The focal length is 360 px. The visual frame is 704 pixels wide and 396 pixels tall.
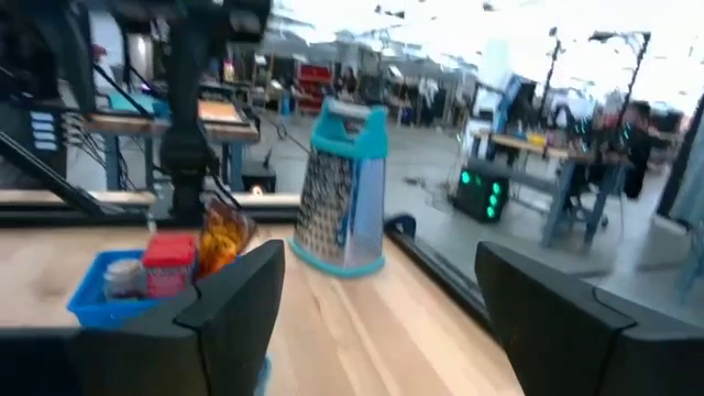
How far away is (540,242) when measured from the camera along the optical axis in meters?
3.202

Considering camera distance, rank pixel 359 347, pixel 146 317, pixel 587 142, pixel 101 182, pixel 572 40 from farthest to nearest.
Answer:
pixel 572 40
pixel 587 142
pixel 101 182
pixel 359 347
pixel 146 317

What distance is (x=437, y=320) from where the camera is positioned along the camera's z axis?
1.482ft

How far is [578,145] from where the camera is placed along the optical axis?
3227mm

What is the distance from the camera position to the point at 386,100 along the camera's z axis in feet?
16.764

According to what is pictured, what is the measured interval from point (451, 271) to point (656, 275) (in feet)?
10.563

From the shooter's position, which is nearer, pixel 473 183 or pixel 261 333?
pixel 261 333

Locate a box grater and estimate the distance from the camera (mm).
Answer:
[347,188], 515 mm

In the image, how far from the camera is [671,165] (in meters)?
4.127

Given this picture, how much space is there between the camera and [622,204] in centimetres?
468.7

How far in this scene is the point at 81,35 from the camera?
21.3 centimetres

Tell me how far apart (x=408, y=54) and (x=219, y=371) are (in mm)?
5334

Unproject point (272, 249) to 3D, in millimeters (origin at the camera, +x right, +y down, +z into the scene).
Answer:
(-21, 14, 97)

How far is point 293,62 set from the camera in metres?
4.710

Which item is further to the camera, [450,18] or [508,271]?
[450,18]

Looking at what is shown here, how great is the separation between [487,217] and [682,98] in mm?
2675

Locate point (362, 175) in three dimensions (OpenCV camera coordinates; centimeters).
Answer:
(1.8, -3.0, 50.9)
